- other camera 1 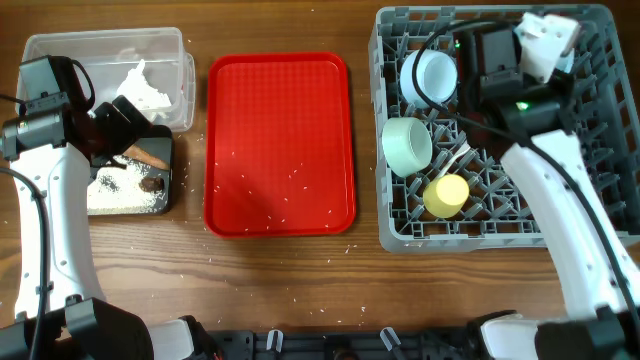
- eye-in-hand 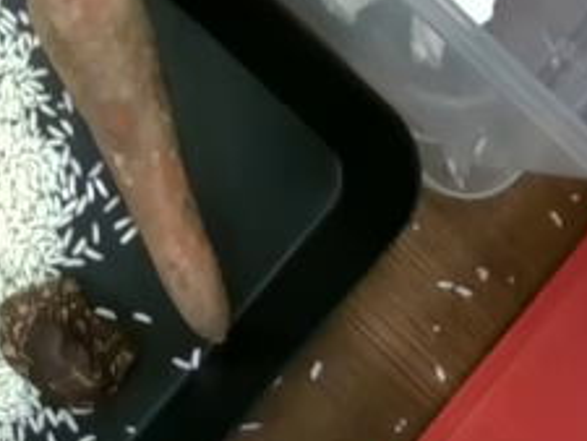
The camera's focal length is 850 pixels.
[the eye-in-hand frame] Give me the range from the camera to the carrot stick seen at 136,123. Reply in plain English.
I'd say 0.243m.
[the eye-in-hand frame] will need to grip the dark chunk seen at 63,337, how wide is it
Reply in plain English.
About 0.029m, judging by the image.
